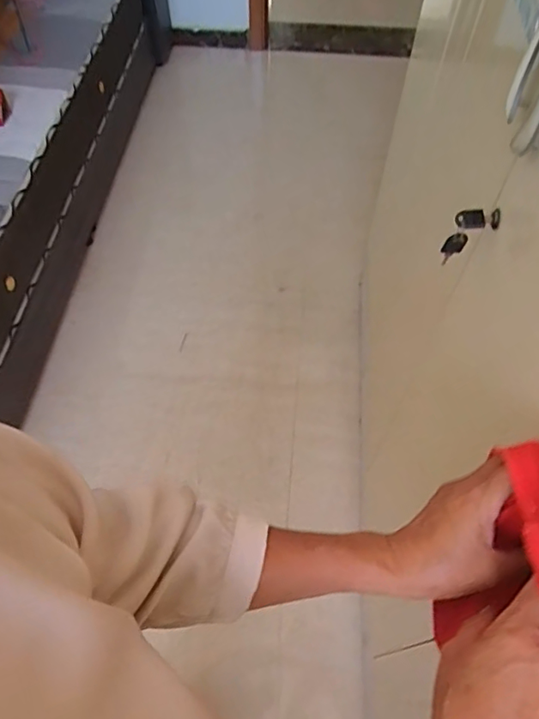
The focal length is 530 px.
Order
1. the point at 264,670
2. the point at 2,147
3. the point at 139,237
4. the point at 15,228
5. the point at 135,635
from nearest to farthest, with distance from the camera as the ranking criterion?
the point at 135,635 < the point at 264,670 < the point at 15,228 < the point at 2,147 < the point at 139,237

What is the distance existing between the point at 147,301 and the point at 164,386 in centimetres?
34.4

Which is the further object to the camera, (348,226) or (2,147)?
(348,226)

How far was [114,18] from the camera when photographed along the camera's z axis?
185.7 cm

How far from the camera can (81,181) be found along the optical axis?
1.83 m

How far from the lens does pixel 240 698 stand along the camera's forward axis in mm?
1218

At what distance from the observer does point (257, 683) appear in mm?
1223

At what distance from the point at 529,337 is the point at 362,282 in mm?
539

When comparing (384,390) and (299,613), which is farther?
(384,390)

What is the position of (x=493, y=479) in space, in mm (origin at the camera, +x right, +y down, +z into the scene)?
(165, 88, 387)

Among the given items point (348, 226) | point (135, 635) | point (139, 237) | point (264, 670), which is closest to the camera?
point (135, 635)

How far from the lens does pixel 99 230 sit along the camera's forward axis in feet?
6.62

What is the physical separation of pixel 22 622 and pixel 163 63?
269.6 centimetres

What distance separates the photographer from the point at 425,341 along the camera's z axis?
157.3 centimetres

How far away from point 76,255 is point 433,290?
4.008ft

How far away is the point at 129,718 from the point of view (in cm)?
21.4

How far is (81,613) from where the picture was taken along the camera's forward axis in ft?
0.68

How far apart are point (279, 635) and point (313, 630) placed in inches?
3.36

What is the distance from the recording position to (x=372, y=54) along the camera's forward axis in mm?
2458

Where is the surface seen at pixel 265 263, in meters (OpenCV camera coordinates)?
(-0.014, -0.337, 1.852)

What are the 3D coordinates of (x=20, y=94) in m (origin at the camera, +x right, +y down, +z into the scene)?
(-0.836, -0.888, 1.763)

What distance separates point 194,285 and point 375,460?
857 millimetres

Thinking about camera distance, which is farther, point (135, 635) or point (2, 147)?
point (2, 147)
